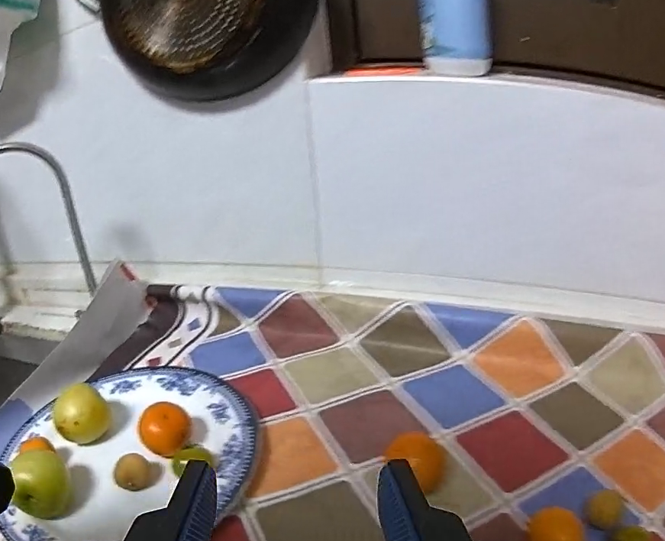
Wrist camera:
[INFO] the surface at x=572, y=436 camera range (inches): 12.4
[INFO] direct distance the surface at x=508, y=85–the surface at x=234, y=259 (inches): 12.8
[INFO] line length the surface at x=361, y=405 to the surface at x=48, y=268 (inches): 19.3
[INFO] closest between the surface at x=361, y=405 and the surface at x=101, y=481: surface at x=101, y=481
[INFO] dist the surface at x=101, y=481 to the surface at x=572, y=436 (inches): 14.2
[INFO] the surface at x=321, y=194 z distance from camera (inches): 17.4
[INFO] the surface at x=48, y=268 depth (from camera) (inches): 22.9
